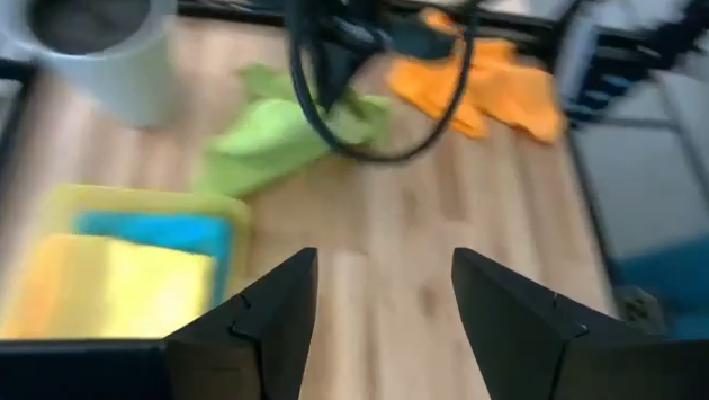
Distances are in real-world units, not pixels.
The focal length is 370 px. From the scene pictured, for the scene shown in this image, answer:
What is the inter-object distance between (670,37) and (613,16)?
0.332ft

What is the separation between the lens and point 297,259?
9.5 cm

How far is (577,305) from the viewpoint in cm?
6.9

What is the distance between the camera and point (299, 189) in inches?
18.23

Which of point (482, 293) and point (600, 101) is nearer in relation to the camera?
point (482, 293)

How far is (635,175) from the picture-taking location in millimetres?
1693

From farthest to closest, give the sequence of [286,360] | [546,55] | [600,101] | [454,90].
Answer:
1. [600,101]
2. [546,55]
3. [454,90]
4. [286,360]

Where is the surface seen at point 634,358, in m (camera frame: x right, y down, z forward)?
(0.036, 0.020, 0.046)

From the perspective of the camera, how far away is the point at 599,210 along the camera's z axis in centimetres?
52.6

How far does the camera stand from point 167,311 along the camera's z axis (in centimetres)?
35.5

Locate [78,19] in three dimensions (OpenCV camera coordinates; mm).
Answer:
(-278, -181, 367)

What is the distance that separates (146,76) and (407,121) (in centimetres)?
33.3

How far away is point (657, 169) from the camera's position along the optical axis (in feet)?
5.681

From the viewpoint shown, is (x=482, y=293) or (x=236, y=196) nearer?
(x=482, y=293)

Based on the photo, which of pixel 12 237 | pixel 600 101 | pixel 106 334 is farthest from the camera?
pixel 600 101

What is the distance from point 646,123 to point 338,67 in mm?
2169

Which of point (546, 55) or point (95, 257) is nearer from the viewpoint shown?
point (95, 257)

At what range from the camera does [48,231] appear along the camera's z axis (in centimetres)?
38.2

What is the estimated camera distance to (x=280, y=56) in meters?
0.539

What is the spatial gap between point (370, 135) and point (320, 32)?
19.2cm

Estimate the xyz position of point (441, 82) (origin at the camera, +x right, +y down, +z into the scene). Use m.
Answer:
(0.126, -0.169, 0.524)

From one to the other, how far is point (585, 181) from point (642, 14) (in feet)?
1.338

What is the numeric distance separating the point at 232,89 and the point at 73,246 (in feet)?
0.877
